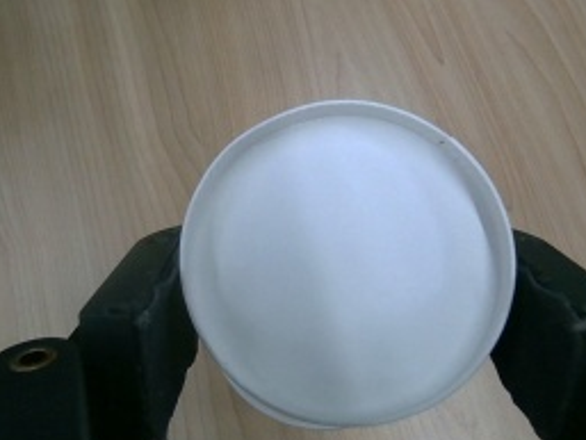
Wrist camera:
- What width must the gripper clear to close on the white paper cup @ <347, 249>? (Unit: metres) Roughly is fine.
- Approx. 0.05 metres
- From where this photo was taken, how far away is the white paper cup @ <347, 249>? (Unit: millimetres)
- Approx. 81 millimetres
